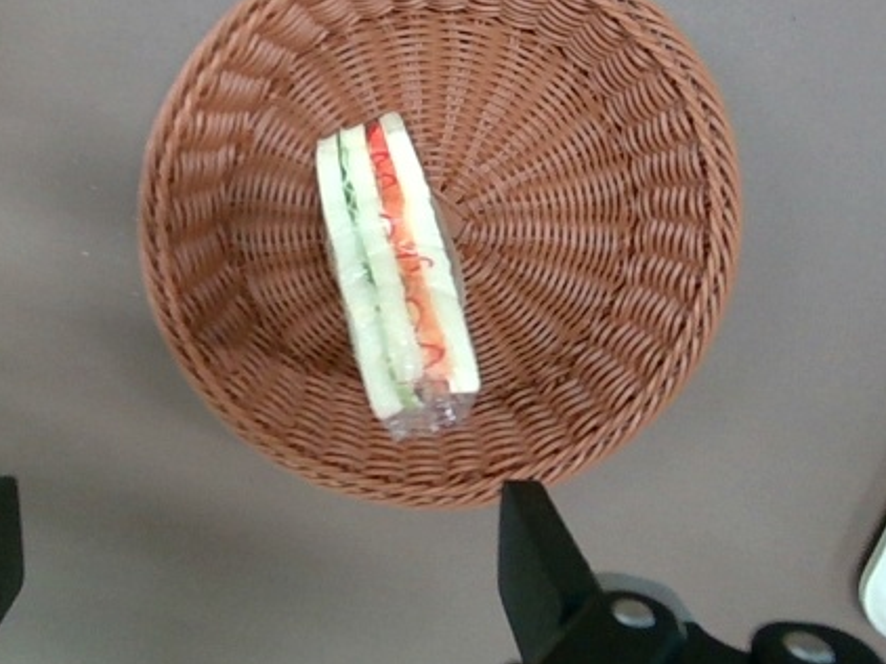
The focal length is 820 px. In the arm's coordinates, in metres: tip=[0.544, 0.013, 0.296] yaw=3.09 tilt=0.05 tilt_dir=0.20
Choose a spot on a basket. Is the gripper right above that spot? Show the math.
Basket: pixel (565, 118)
Going straight down, the gripper lands at: (324, 235)
Offset right in the picture ≈ 0.126 m
Offset up in the picture ≈ 0.062 m
Picture right, in the arm's axes = (cos(yaw), sin(yaw)) = (cos(3.09), sin(3.09)) = (-0.999, 0.052)
Picture up, in the arm's axes = (-sin(yaw), cos(yaw)) = (-0.052, -0.999)
Move = offset right · picture right + offset up · picture up = 0.126 · (-0.999, 0.052) + 0.062 · (-0.052, -0.999) = (-0.129, -0.055) m
New position = tip + move = (0.544, 0.013) + (-0.129, -0.055) = (0.415, -0.042) m
Distance to move = √((-0.129)² + (-0.055)²) = 0.140 m
Lined up (within 0.02 m)? 0.140 ≥ 0.02, so no
